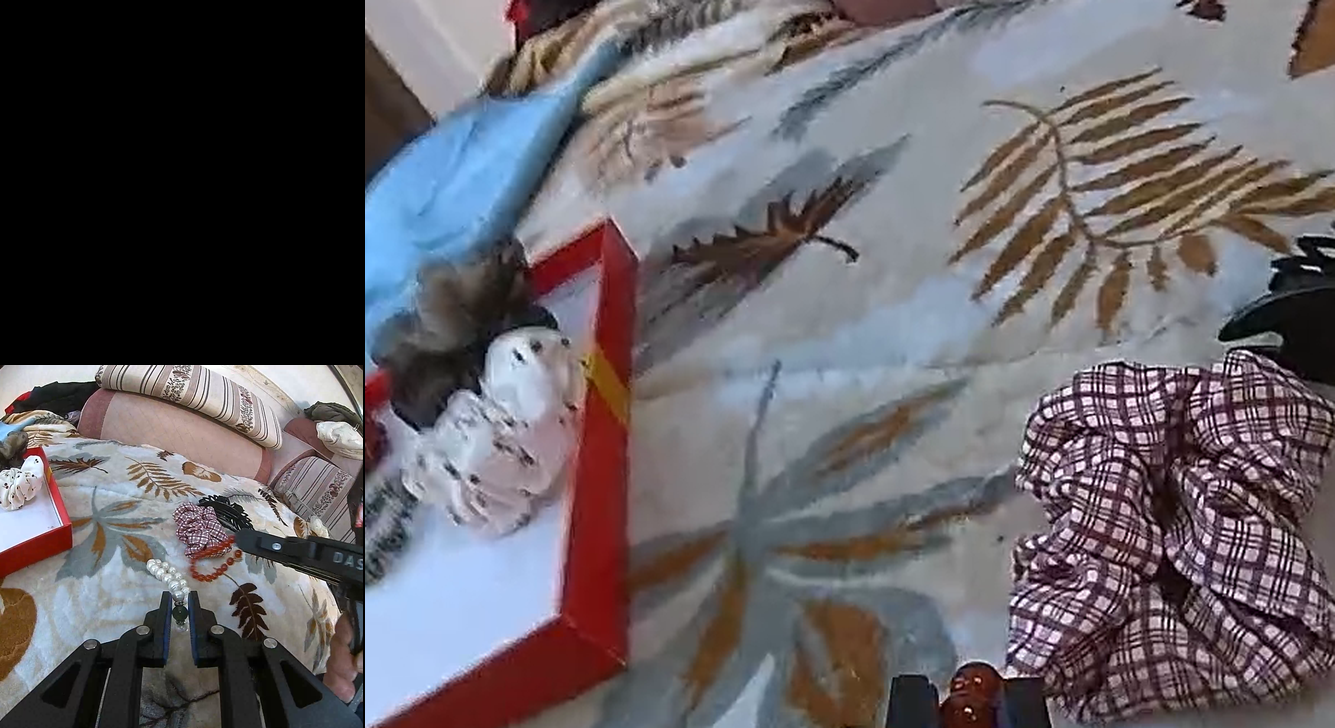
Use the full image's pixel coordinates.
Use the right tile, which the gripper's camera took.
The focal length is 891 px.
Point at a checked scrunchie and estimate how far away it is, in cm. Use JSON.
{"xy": [1175, 546], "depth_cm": 18.1}
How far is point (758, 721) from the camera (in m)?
0.221
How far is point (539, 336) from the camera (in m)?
0.313
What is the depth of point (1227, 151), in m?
0.282
